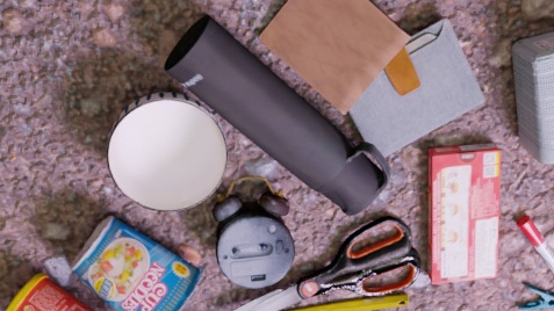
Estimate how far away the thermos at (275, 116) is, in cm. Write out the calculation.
Edges: (180, 37), (377, 195)
Actual size parallel to the image plane ≈ 24.8 cm
Size in the image = √((377 - 180)² + (195 - 37)²) = 253 px
Focal length ≈ 1070 px
Depth = focal length · actual size / size in the image = 1070 · 24.8 / 253 = 104.9 cm
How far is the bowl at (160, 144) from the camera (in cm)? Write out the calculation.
Edges: (107, 151), (227, 151)
Actual size parallel to the image plane ≈ 11.8 cm
Size in the image = 227 - 107 = 120 px
Depth = focal length · actual size / size in the image = 1070 · 11.8 / 120 = 105.2 cm
